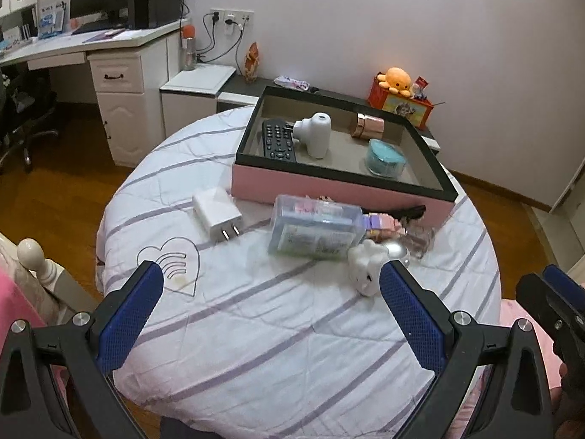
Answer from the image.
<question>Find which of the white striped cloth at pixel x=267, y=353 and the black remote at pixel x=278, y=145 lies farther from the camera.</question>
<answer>The black remote.</answer>
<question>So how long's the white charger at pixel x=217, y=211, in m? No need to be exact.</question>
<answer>It comes to about 0.06 metres.</answer>
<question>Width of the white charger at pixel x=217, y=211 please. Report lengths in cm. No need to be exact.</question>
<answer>Around 4 centimetres, I'd say.</answer>
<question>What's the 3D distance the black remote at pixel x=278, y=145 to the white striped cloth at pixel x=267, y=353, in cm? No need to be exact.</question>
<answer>My estimate is 27 centimetres.</answer>
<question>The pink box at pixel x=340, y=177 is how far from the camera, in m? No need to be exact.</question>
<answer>0.28 metres, roughly.</answer>
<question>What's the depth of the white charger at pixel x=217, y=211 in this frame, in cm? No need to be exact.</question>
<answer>The white charger at pixel x=217, y=211 sits about 27 centimetres away.</answer>
